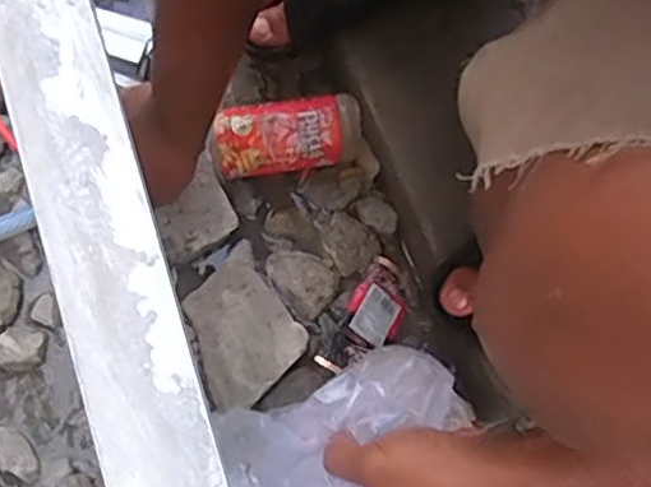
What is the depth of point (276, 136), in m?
0.56
